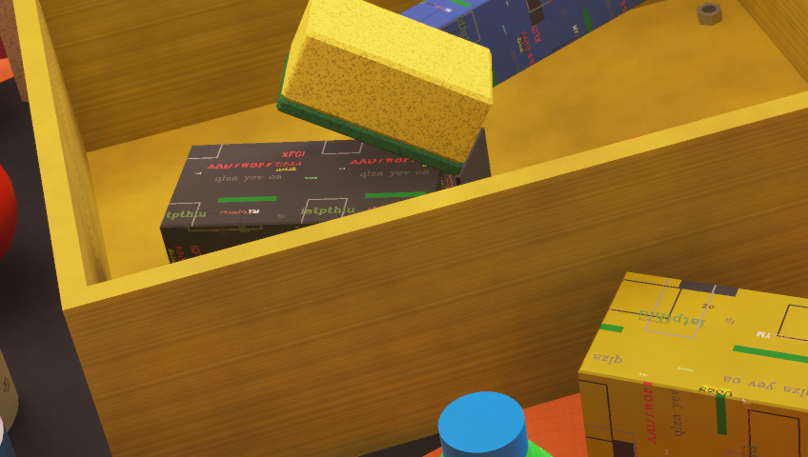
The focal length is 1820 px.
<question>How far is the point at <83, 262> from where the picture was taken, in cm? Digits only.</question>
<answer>74.0</answer>
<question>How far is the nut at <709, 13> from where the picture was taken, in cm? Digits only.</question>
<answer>101.8</answer>
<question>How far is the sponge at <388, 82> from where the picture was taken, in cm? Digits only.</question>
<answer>78.6</answer>
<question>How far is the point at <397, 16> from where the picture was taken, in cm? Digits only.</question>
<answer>82.7</answer>
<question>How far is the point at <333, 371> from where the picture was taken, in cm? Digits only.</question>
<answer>76.4</answer>
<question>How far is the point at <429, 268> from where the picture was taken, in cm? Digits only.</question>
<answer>74.5</answer>
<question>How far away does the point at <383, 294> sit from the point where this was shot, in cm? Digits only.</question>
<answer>74.7</answer>
